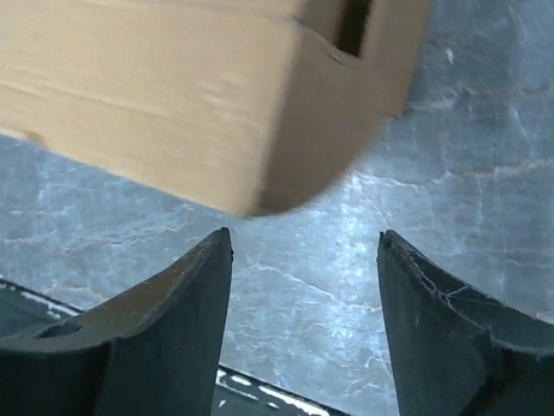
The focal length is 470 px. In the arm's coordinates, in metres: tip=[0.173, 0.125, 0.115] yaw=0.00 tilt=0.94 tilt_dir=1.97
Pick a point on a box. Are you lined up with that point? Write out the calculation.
Box: at (165, 45)
Where the gripper would land if lowered vertically: (402, 212)
Error right in the picture ≈ -0.044 m
Error up in the picture ≈ 0.065 m
Picture right, in the arm's axes = (cos(yaw), sin(yaw)) = (cos(0.00), sin(0.00)) = (1.000, 0.000)
Picture up, in the arm's axes = (-sin(yaw), cos(yaw)) = (0.000, 1.000)
Move = error right * picture right + error up * picture up = -0.044 * (1.000, 0.000) + 0.065 * (0.000, 1.000) = (-0.044, 0.065) m
New position = tip + move = (0.173, 0.125) + (-0.044, 0.065) = (0.129, 0.190) m
Distance to move = sqrt((-0.044)^2 + 0.065^2) = 0.078 m
Lined up (within 0.02 m)? 0.078 >= 0.02, so no
